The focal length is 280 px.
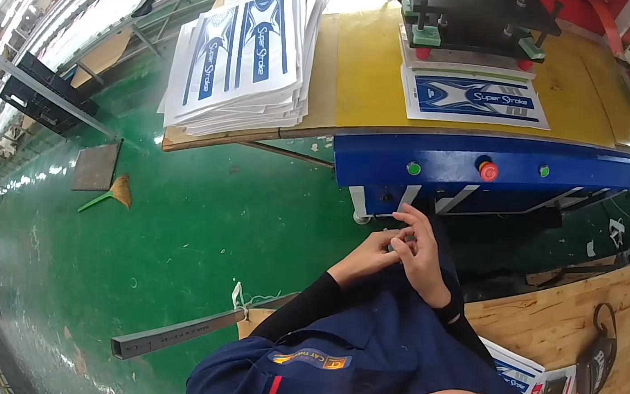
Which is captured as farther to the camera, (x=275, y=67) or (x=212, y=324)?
(x=212, y=324)

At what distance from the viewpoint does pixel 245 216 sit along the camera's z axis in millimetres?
1582

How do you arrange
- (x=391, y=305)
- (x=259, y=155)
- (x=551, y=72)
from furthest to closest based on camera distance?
(x=259, y=155), (x=551, y=72), (x=391, y=305)

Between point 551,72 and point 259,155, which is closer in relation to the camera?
point 551,72

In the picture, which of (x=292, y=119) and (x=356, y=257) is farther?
(x=292, y=119)

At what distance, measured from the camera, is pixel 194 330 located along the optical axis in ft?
1.540

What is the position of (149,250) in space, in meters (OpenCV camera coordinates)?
(-1.177, 0.360, 1.676)

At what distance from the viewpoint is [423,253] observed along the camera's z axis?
386 mm

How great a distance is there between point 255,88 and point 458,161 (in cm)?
39.7

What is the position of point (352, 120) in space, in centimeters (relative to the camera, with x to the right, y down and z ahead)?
(6.9, -14.3, 49.8)

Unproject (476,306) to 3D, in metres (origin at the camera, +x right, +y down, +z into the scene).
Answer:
(0.422, 0.286, 0.594)

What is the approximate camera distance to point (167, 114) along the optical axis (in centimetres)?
44.1

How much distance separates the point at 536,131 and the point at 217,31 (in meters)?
0.701

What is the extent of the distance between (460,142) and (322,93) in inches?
11.32

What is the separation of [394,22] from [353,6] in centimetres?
36.2

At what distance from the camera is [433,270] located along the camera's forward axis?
0.383m

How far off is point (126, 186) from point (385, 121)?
6.972ft

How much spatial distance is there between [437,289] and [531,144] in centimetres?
38.0

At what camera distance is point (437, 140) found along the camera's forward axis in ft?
1.568

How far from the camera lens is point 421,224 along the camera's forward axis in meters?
0.406

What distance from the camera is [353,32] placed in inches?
21.98

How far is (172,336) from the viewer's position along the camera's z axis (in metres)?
0.395

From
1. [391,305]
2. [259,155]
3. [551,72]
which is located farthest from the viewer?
[259,155]
